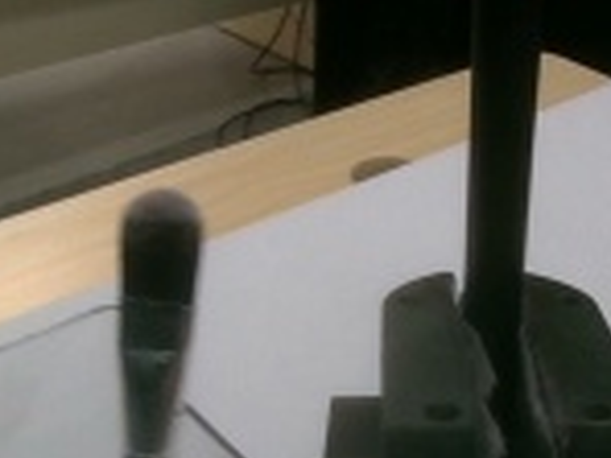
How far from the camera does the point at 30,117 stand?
1906 mm

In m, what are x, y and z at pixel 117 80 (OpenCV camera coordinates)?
(-0.412, -0.328, 2.071)

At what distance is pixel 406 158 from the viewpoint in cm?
53.9

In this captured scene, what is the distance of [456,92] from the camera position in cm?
62.3

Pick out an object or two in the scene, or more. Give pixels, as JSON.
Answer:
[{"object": "thin black pencil-like stick", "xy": [505, 109]}]

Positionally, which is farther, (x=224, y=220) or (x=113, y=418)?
(x=224, y=220)

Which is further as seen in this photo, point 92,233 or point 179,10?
point 179,10

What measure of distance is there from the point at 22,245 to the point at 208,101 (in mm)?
1624

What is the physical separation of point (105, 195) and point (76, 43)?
1.196m

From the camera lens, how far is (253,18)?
2.151 meters

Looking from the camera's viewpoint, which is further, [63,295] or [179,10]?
[179,10]

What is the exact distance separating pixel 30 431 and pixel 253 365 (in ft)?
0.472

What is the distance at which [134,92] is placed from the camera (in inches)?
80.38

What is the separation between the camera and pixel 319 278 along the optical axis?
1.309 feet

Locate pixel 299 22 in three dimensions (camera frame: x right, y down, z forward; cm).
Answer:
(-0.8, -47.2, 210.7)

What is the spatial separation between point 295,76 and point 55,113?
0.574m

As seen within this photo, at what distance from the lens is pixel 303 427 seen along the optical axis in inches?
12.68

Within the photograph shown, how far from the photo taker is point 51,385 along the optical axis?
0.698 ft
